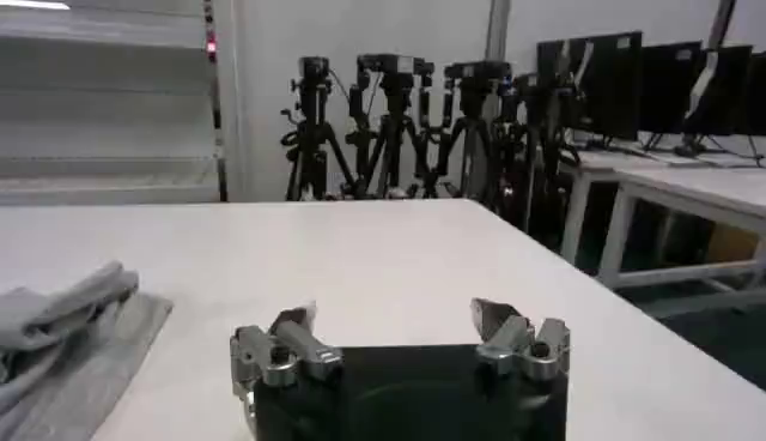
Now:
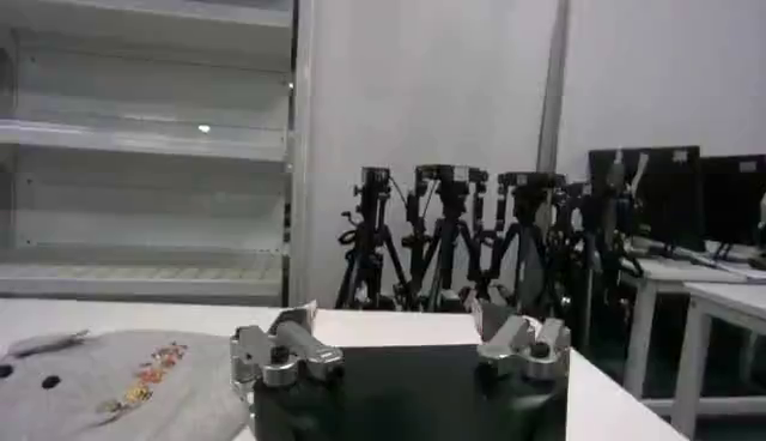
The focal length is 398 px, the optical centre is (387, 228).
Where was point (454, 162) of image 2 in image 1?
[397, 51]
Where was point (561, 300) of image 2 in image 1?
[504, 192]
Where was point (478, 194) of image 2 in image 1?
[423, 88]
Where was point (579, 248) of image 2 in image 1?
[523, 141]
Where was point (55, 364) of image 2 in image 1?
out of view
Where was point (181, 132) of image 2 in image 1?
[76, 18]
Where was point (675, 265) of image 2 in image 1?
[610, 156]
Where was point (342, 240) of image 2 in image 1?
[284, 141]
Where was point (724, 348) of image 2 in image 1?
[645, 232]
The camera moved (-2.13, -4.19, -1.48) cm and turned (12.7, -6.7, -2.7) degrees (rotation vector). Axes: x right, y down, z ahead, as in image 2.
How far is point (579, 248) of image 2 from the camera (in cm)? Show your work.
Match in image 1: (523, 141)
Lens distortion: small
With the camera's turn undone = (523, 141) rotated by (-12.7, 6.7, 2.7) degrees = (576, 236)
Shift in y = 236 − 248 = -12 px
Pixels from centre = 236 − 228 = 8 px
Depth = (focal length × move down − pixels from centre × move ahead) ÷ shift = (398 × (-4.19) − 8 × (-1.48)) ÷ (-12) = (-1667.62 − (-11.84)) ÷ (-12) = -1655.78 ÷ (-12) = 138.0 cm
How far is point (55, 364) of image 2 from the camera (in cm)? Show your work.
Match in image 1: out of view, so can't triangulate
Depth ≈ 47.2 cm
